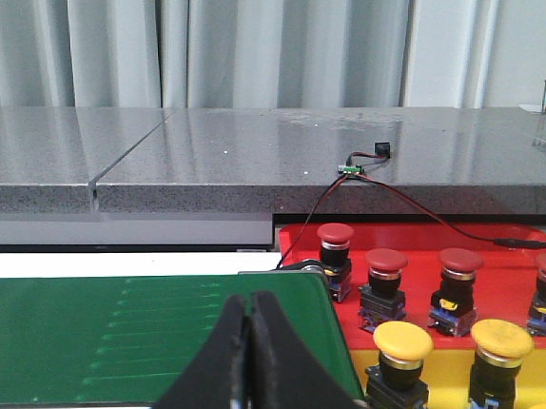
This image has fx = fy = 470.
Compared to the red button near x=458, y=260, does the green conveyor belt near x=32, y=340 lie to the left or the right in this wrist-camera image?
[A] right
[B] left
B
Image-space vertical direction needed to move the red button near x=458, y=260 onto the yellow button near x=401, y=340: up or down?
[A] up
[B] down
B
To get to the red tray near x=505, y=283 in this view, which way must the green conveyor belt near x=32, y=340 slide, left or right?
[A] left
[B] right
B
